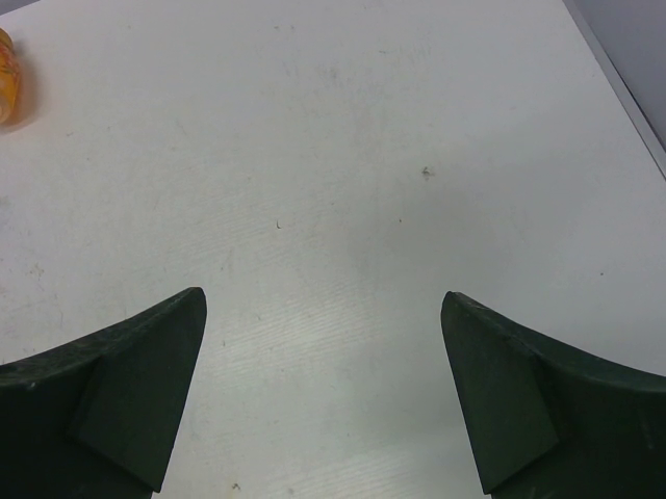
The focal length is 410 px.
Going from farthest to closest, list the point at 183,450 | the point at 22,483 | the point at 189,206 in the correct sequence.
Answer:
the point at 189,206 → the point at 183,450 → the point at 22,483

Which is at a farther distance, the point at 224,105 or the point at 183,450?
the point at 224,105

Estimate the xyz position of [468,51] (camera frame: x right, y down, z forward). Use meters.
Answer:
(0.134, -0.191, 0.394)

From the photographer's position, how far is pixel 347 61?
41.2cm

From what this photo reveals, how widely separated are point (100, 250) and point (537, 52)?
0.46 metres

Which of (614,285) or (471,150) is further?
(471,150)

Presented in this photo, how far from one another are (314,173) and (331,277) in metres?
0.10

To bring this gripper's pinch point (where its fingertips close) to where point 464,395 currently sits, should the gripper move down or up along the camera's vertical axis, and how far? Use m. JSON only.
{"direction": "down", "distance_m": 0.026}

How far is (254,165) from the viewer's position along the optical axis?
1.312ft

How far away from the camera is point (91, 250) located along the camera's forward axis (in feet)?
1.33

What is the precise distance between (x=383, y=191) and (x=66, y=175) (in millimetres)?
337

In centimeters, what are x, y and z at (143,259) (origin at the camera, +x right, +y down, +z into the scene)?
(-18.1, 1.1, 39.4)

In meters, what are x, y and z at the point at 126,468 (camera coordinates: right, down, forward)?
(-0.046, 0.050, 0.092)

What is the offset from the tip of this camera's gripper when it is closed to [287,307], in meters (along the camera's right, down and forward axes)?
(-0.035, 0.033, 0.211)

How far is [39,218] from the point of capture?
425 mm

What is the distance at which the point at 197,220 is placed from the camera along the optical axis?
0.40 m

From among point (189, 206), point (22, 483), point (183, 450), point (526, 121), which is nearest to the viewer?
point (22, 483)

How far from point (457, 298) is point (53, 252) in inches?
16.80

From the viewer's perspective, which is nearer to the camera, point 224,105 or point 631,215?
point 631,215

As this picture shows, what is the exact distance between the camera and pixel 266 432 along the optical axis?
1.109 ft

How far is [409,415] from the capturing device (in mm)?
324

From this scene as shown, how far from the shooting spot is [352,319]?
34.9 centimetres

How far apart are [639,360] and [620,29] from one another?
0.30 metres

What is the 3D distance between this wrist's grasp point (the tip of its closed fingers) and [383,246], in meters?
0.22

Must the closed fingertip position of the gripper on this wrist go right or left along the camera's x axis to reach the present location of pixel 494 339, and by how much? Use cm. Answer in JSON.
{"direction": "right", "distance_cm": 4.4}

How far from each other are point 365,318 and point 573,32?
1.091 ft

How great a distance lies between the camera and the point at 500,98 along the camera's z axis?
1.237 feet
